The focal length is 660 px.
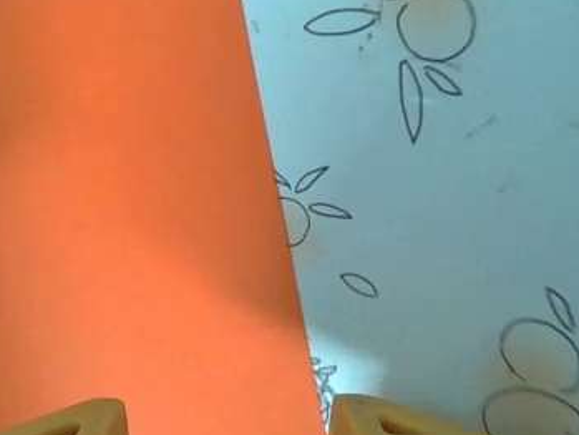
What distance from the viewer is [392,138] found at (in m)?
0.087

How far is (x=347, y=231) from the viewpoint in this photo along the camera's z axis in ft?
0.311

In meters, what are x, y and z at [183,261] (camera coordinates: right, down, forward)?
(-0.019, 0.008, 0.115)

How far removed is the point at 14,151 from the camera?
0.136m

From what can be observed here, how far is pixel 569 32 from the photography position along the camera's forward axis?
0.071 meters

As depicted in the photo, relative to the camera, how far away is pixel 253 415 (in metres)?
0.115

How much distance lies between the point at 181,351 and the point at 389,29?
6.9cm

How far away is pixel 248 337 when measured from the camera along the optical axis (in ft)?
0.363

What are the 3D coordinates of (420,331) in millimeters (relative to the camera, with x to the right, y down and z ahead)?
(18, 15, 92)

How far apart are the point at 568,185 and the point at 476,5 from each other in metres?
0.023

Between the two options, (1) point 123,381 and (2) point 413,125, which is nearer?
(2) point 413,125

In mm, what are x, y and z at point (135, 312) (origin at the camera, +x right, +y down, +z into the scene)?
(-30, 18, 126)

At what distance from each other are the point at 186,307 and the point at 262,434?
0.025m

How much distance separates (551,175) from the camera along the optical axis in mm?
76

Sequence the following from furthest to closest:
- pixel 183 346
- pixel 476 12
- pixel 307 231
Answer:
pixel 183 346
pixel 307 231
pixel 476 12

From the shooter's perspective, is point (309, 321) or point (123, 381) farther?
point (123, 381)

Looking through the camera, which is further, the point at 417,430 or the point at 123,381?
the point at 123,381

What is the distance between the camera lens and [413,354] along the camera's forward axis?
93mm

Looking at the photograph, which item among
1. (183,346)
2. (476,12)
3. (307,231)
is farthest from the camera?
(183,346)

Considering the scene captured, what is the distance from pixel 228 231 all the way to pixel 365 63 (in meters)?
0.037

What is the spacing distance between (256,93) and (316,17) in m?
0.015

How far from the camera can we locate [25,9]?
12.3 centimetres
